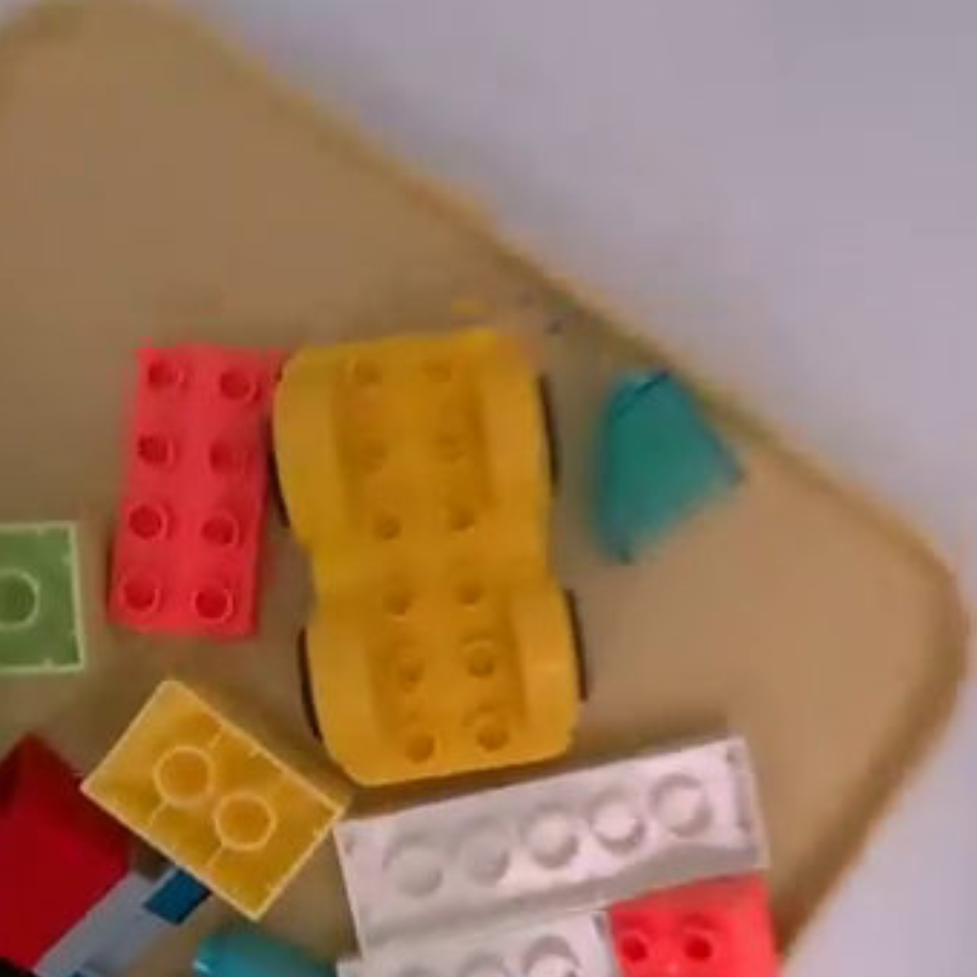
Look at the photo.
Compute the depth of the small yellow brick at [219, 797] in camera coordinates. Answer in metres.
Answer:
0.253 m
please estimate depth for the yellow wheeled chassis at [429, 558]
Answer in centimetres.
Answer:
25.4 cm
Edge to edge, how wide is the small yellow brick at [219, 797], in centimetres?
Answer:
5.0 cm
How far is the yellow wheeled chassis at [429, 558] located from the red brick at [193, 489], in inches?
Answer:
2.3 in
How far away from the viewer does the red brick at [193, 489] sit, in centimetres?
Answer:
26.0 cm
